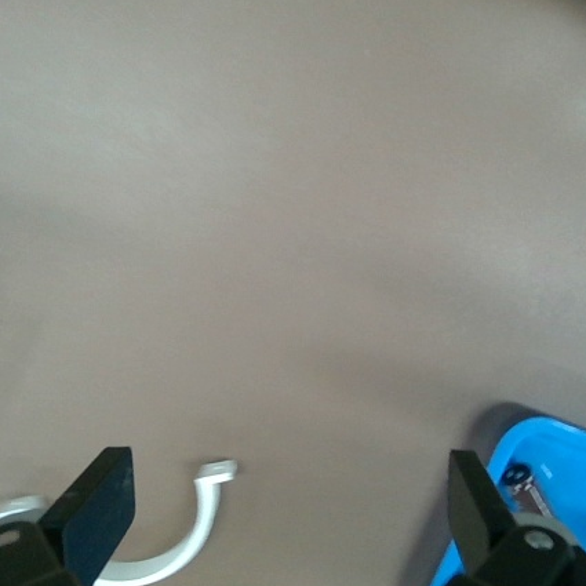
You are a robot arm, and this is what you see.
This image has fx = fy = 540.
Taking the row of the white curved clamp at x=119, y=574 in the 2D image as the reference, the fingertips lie above it.
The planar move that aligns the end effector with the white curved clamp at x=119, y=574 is 17.2cm to the left and 22.8cm down.
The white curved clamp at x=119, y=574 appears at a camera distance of 47.0cm.
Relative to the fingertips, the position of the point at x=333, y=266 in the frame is higher.
